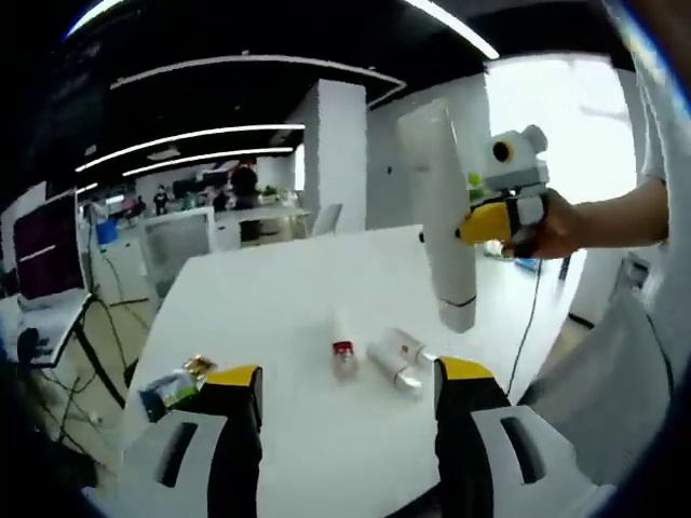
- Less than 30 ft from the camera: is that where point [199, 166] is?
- Yes.
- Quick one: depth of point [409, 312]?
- 1.7 ft from the camera.
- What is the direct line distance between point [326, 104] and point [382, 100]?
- It comes to 4.2 ft.
